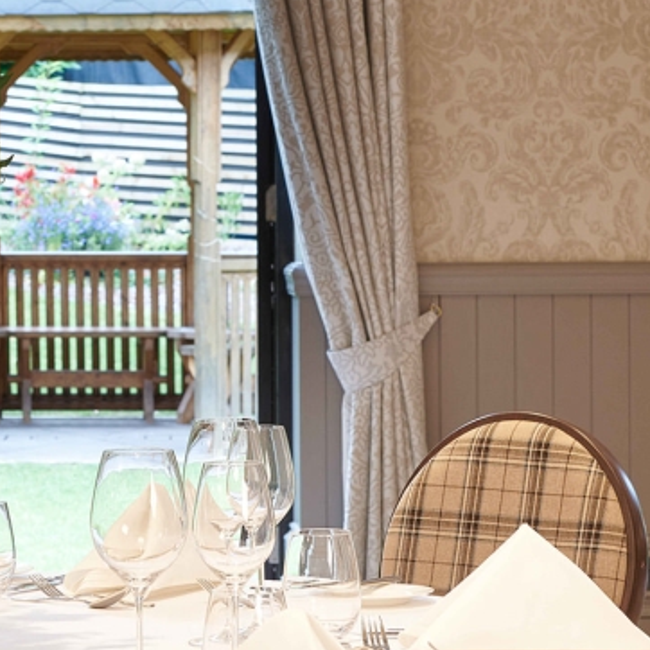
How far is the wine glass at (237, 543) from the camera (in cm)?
158.7
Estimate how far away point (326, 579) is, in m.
1.625
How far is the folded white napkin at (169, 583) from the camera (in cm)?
206.2
